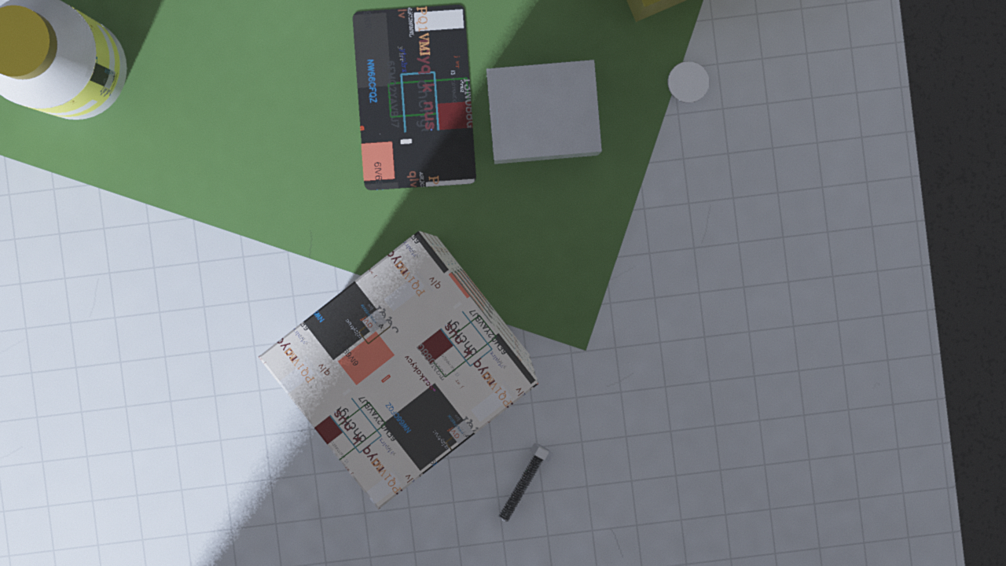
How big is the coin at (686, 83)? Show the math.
True size ≈ 2.0 cm
Endpoints: (673, 96), (703, 67)
Size in the image = sqrt((703 - 673)^2 + (96 - 67)^2) = 42 px
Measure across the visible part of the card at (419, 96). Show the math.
True size ≈ 5.4 cm
Endpoints: (359, 101), (470, 93)
Size in the image = sqrt((470 - 359)^2 + (101 - 93)^2) = 111 px
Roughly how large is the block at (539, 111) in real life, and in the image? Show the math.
True size ≈ 4.9 cm
Endpoints: (491, 116), (597, 107)
Size in the image = sqrt((597 - 491)^2 + (116 - 107)^2) = 106 px
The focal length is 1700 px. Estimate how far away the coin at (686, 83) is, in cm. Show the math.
Distance = focal length * true size / size in the image = 1700 * 2.0 / 42 = 81.0 cm
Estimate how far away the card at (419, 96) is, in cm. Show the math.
Distance = focal length * true size / size in the image = 1700 * 5.4 / 111 = 82.7 cm
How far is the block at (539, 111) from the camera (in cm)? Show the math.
Distance = focal length * true size / size in the image = 1700 * 4.9 / 106 = 78.6 cm
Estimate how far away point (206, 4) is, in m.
0.816
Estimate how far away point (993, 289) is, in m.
1.428
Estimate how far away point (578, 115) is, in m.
0.787
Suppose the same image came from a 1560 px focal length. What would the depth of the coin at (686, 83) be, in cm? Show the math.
Distance = focal length * true size / size in the image = 1560 * 2.0 / 42 = 74.3 cm
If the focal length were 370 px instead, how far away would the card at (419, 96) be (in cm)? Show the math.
Distance = focal length * true size / size in the image = 370 * 5.4 / 111 = 18.0 cm
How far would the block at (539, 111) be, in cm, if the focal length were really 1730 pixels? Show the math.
Distance = focal length * true size / size in the image = 1730 * 4.9 / 106 = 80.0 cm
